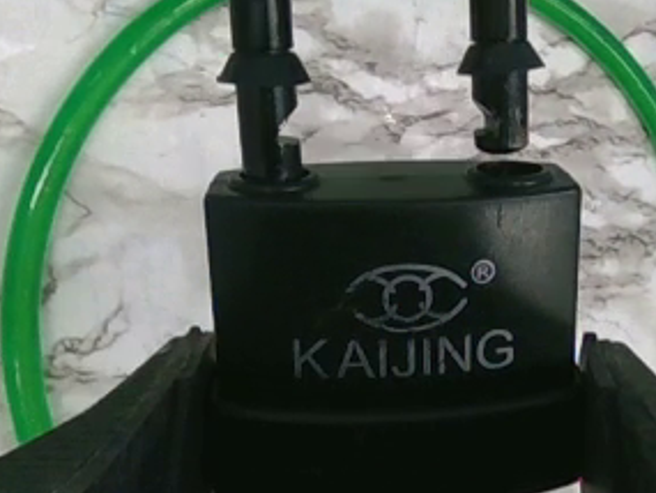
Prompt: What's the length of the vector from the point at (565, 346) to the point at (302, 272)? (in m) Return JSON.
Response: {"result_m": 0.040}

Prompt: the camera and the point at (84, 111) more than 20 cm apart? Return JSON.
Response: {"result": true}

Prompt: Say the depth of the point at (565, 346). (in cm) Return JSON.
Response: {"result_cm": 12.8}

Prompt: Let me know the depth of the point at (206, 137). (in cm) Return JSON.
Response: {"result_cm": 33.5}

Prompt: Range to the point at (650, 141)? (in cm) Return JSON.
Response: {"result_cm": 39.4}

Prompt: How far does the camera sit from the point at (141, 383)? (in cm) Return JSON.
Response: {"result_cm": 12.3}

